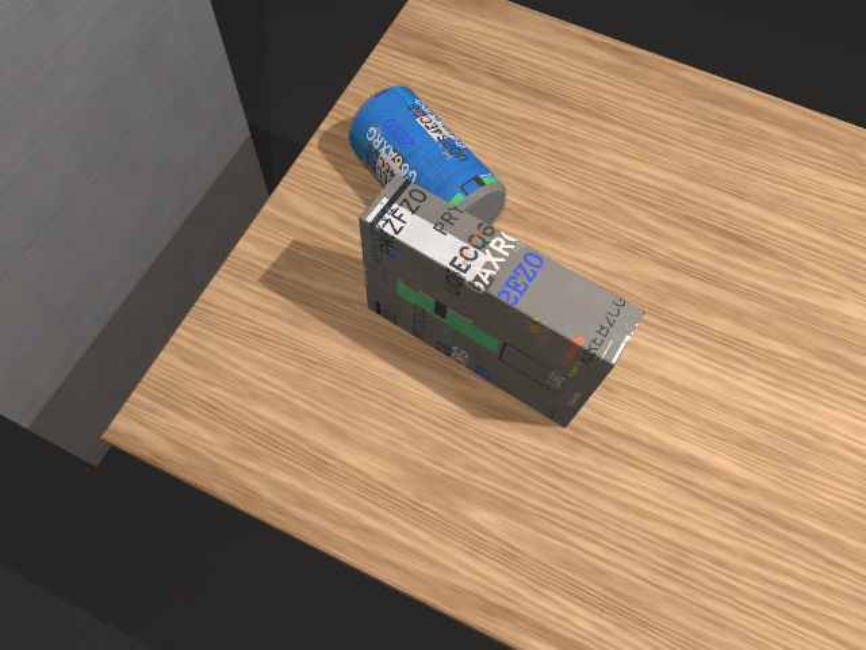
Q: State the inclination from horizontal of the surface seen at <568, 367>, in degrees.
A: 90
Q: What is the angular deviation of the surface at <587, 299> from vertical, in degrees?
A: 90
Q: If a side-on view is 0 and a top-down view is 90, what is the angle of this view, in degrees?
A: 65
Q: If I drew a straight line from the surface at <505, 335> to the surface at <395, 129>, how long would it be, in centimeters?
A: 19
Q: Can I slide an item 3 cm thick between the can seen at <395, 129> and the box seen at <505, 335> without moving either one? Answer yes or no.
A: No
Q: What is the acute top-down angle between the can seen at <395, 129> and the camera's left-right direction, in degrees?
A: 52
